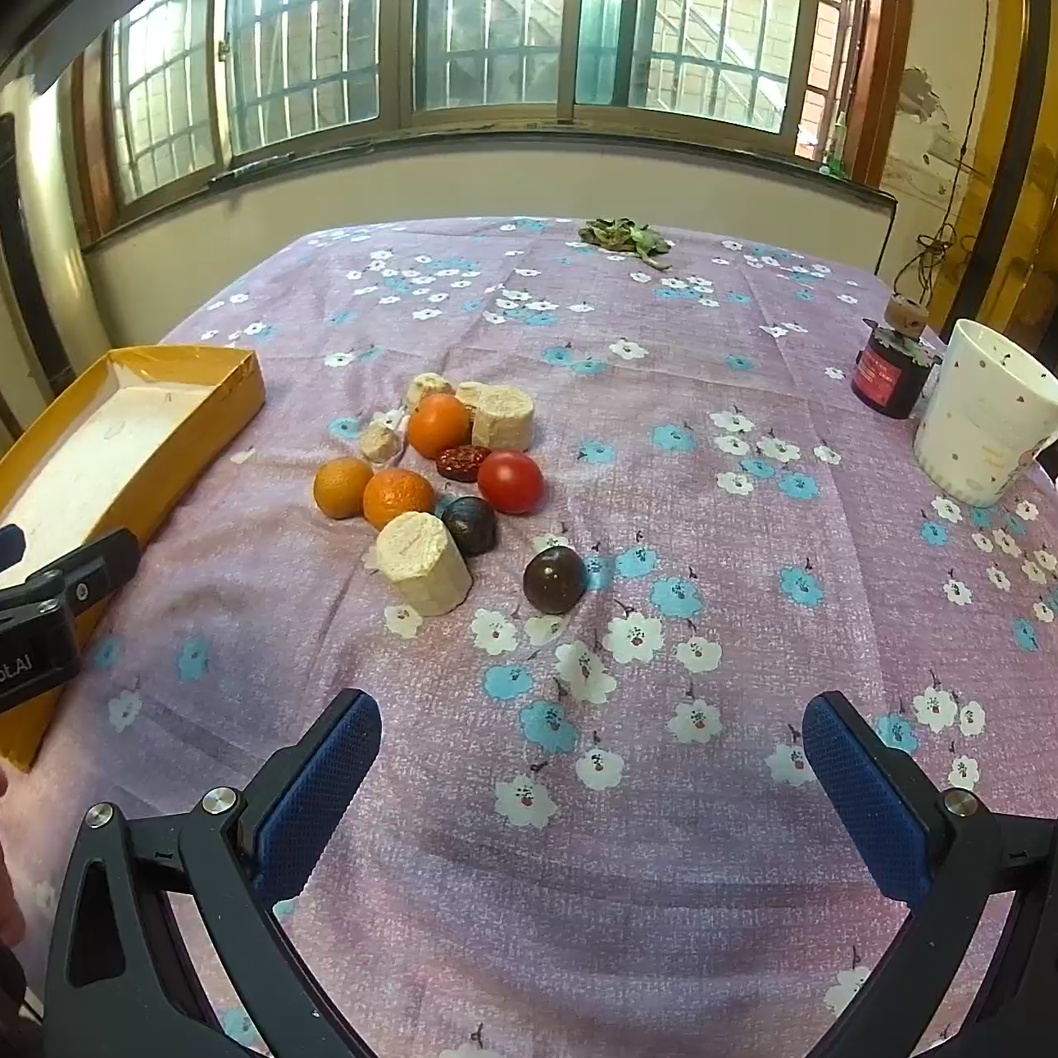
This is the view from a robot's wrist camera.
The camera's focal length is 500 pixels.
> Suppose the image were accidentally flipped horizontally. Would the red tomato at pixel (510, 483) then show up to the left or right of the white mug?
right
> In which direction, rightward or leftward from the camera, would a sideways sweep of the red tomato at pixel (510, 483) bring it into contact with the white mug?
rightward
